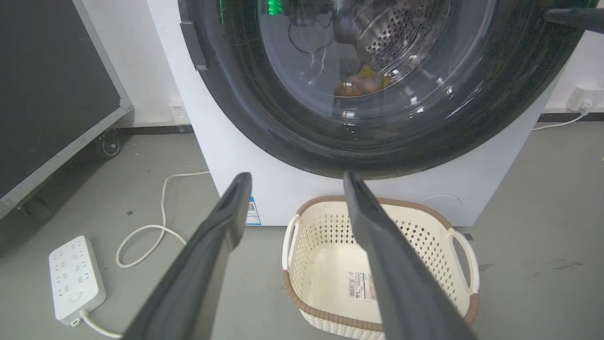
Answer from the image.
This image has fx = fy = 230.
| the white washing machine @ <226, 142>–the washing machine door @ <358, 61> distance | 10.9 in |
| the white washing machine @ <226, 142> distance from lens | 17.5 in |
| distance from camera to the spot at pixel <396, 158> | 15.4 in |
| sensor-to-washing machine door @ <358, 61> distance | 14.6 in |
| depth at the spot at pixel <42, 181> | 28.1 in |
| the spot at pixel <549, 236> z distance from camera | 21.5 in |
| range offset the spot at pixel <249, 289> behind the spot at pixel <411, 83> | 5.4 in |
| Distance (the spot at pixel <289, 277>, the spot at pixel <414, 224>) | 11.3 in |
